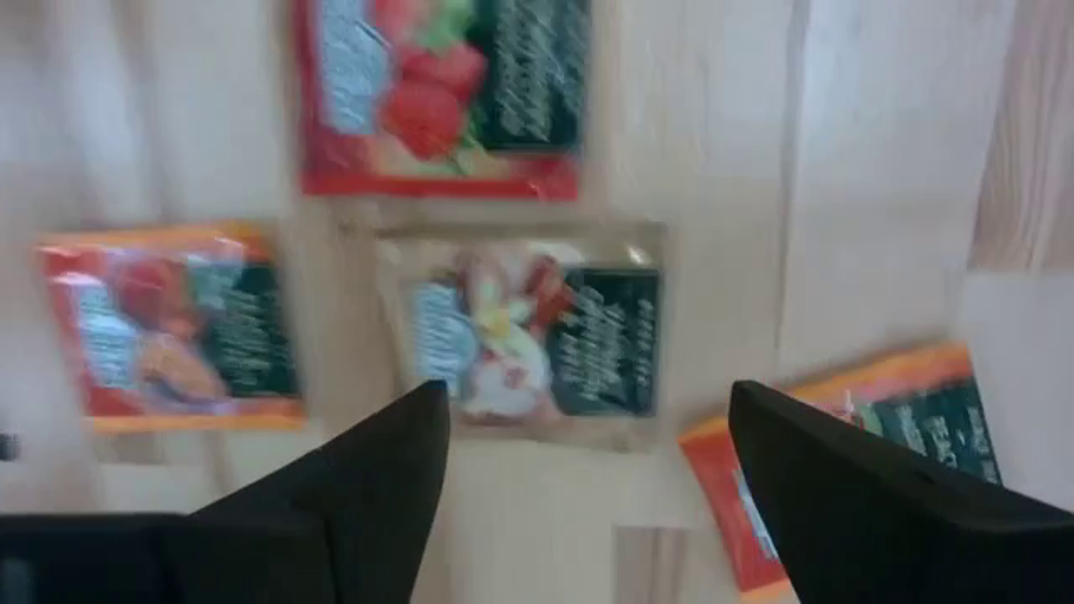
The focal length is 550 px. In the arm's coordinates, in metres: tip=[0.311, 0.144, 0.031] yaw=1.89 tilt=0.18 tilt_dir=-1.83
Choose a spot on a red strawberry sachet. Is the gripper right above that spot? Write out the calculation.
Red strawberry sachet: pixel (445, 78)
Going straight down, the gripper lands at: (599, 331)
Offset right in the picture ≈ -0.040 m
Offset up in the picture ≈ 0.066 m
Picture right, in the arm's axes = (cos(yaw), sin(yaw)) = (cos(1.89), sin(1.89)) = (-0.314, 0.949)
Picture up, in the arm's axes = (-sin(yaw), cos(yaw)) = (-0.949, -0.314)
Move = offset right × picture right + offset up × picture up = -0.040 × (-0.314, 0.949) + 0.066 × (-0.949, -0.314) = (-0.050, -0.059) m
Target = tip + move = (0.311, 0.144) + (-0.050, -0.059) = (0.261, 0.085) m
Distance to move = √((-0.050)² + (-0.059)²) = 0.077 m
Lined up (within 0.02 m)? 0.077 ≥ 0.02, so no
